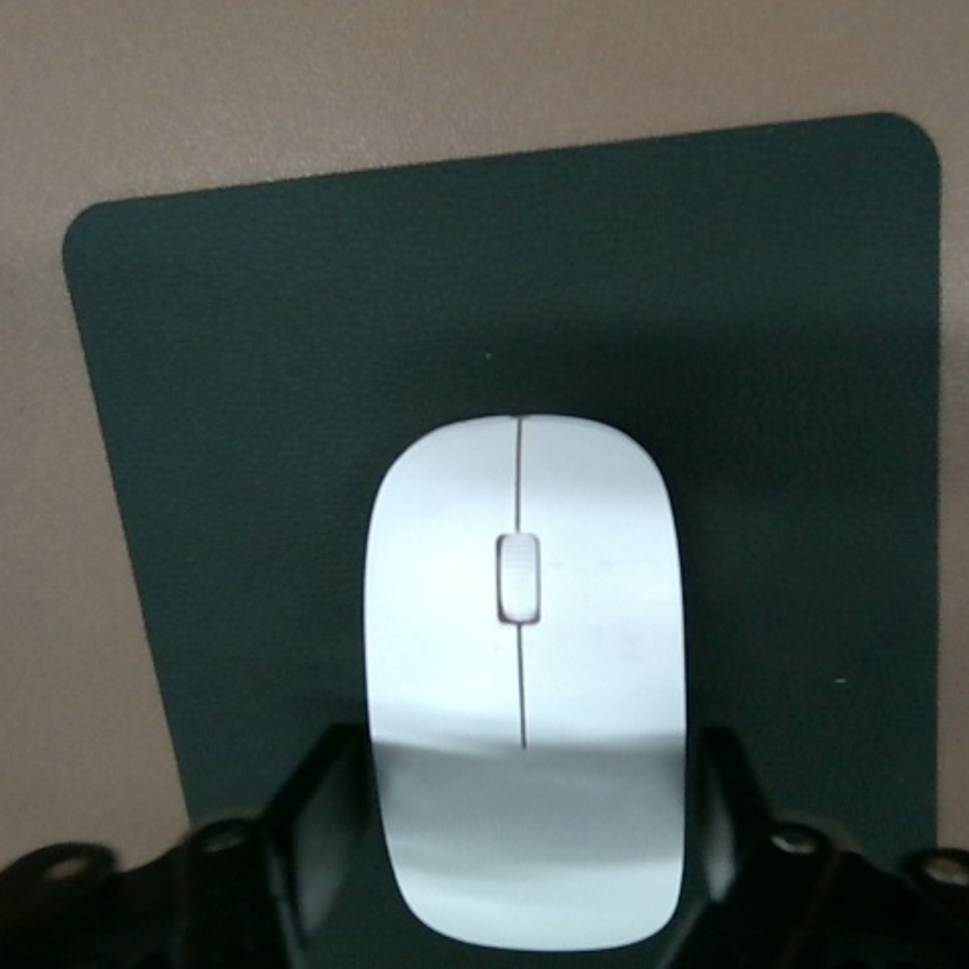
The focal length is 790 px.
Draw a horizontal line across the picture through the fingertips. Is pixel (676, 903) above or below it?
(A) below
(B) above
(A)
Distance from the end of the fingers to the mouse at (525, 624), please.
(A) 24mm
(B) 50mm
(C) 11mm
(B)
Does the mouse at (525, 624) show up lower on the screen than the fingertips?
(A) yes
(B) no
(B)
